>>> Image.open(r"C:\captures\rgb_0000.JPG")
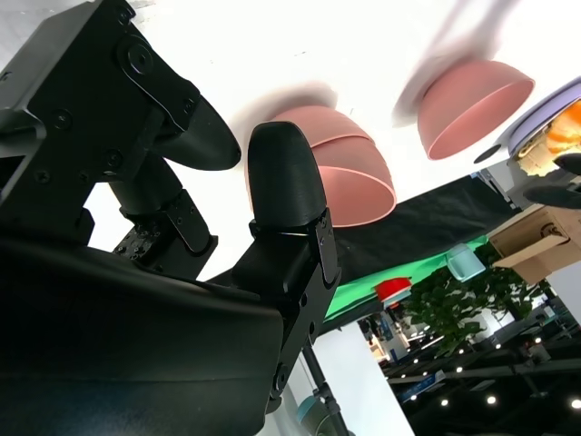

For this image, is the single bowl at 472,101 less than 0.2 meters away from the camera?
no
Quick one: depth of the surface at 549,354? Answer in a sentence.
The camera sees the surface at 549,354 at a depth of 4.41 meters.
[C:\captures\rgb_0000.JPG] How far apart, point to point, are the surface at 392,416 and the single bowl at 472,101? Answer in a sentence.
The Euclidean distance from the surface at 392,416 to the single bowl at 472,101 measures 1.88 meters.
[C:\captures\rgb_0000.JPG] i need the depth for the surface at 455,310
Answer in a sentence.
The range from the camera to the surface at 455,310 is 4.06 meters.
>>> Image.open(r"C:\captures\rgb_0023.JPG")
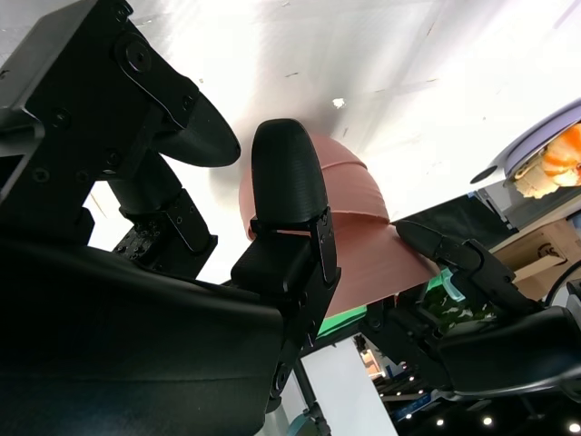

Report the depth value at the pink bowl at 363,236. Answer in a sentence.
From the lens, the pink bowl at 363,236 is about 0.29 meters away.
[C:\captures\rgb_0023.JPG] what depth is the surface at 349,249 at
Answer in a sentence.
The surface at 349,249 lies at roughly 0.28 meters from the camera.
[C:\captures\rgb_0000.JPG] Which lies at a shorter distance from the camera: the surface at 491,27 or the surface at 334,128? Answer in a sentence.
Of the surface at 491,27 and the surface at 334,128, the shallower in depth is the surface at 334,128.
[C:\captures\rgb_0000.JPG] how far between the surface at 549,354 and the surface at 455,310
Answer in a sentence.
Measured in 3D, the distance from the surface at 549,354 to the surface at 455,310 is 1.54 meters.
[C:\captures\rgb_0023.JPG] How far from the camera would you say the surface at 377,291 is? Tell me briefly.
The scene depth at the surface at 377,291 is 0.26 meters.
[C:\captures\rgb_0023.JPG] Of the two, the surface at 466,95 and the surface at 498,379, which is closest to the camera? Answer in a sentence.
Of the surface at 466,95 and the surface at 498,379, the lower depth value goes to the surface at 498,379.
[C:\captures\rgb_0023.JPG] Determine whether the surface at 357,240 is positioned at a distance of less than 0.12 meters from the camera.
no
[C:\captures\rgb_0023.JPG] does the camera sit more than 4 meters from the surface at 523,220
no
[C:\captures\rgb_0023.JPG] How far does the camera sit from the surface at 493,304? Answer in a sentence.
The range from the camera to the surface at 493,304 is 0.24 meters.
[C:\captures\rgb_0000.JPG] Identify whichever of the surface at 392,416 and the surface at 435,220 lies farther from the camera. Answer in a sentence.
Of the surface at 392,416 and the surface at 435,220, the more remote from the camera is the surface at 392,416.
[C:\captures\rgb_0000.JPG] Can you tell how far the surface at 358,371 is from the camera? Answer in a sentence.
The surface at 358,371 appears at a camera distance of 1.86 meters.
